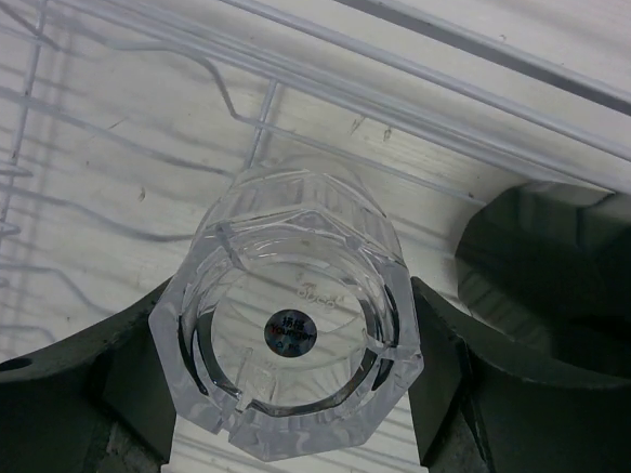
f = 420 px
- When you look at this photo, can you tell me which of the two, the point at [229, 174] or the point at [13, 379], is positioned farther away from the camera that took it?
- Between the point at [229, 174] and the point at [13, 379], the greater distance from the camera belongs to the point at [229, 174].
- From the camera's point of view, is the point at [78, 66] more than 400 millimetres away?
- Nope.
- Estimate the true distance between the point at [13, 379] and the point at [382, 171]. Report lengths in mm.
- The actual distance between the point at [13, 379] and the point at [382, 171] is close to 179 millimetres.
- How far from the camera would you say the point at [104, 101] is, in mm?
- In this image, the depth of the point at [104, 101] is roughly 216 millimetres.
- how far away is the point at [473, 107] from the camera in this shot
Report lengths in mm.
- From where the picture was taken, the point at [473, 107] is about 207 millimetres away.
